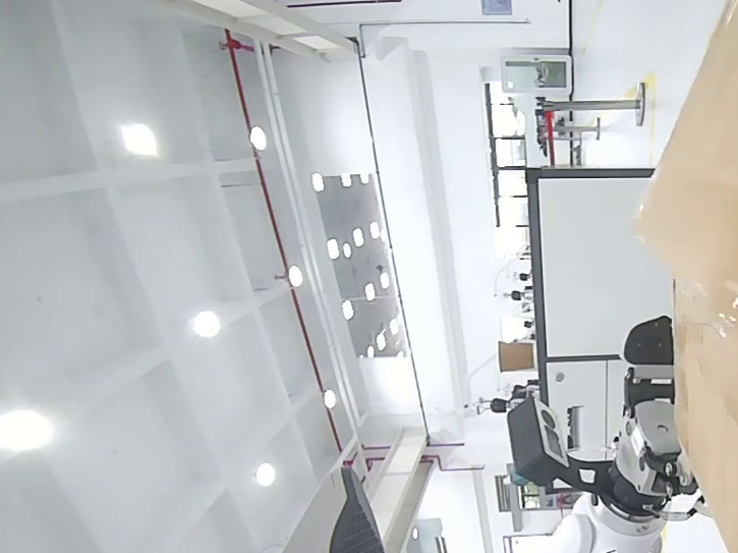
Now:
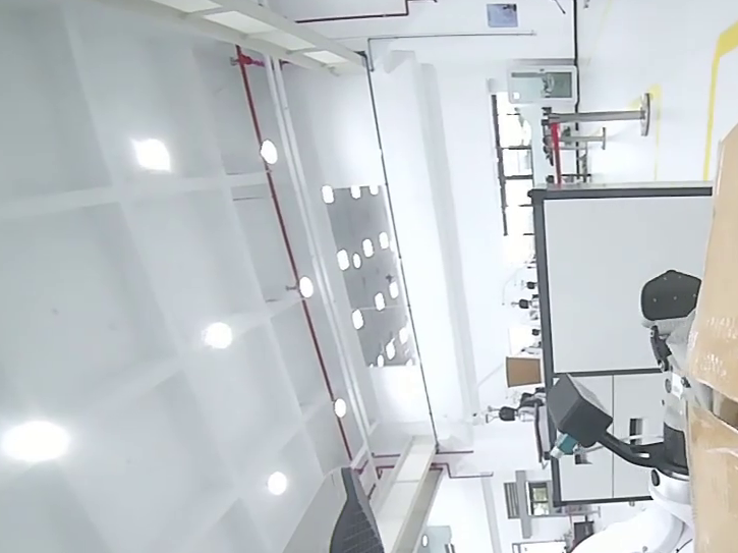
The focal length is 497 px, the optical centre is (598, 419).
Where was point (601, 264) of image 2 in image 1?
[595, 246]
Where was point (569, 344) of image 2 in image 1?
[563, 330]
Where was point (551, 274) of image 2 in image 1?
[545, 256]
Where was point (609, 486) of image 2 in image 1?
hidden
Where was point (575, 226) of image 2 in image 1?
[570, 207]
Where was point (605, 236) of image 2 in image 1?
[600, 218]
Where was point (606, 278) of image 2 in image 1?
[600, 261]
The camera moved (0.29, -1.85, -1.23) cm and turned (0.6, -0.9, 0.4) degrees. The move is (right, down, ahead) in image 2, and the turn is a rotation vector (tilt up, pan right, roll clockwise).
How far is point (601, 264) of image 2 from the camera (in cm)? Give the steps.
In image 1: (595, 246)
Lens distortion: small
Corrected for the turn = (595, 246) rotated by (-0.6, 0.9, -0.4) degrees = (602, 252)
Shift in y = 252 − 264 = -12 px
Pixels from centre = 252 − 419 = -167 px
Depth = (focal length × move down − pixels from centre × move ahead) / shift = (497 × (-1.85) − (-167) × (-1.23)) / (-12) = (-919.45 − 205.41) / (-12) = -1124.86 / (-12) = 93.7 cm
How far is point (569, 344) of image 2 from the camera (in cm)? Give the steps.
In image 1: (563, 330)
Lens distortion: small
Corrected for the turn = (563, 330) rotated by (-0.6, 0.9, -0.4) degrees = (570, 336)
Shift in y = 336 − 344 = -8 px, too small to triangulate
Depth by eye ≈ 101.2 cm
